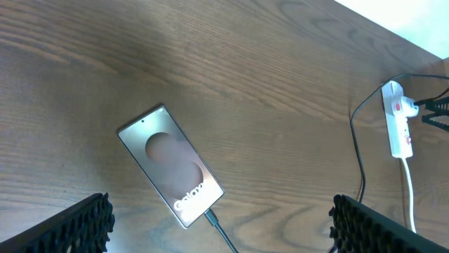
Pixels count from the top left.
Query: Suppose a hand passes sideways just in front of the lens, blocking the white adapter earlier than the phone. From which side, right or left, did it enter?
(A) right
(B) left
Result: A
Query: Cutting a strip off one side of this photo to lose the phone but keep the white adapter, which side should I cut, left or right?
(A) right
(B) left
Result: B
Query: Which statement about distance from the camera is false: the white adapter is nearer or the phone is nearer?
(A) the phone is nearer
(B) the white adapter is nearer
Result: B
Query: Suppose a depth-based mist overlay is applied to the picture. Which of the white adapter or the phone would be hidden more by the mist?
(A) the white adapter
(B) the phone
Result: A
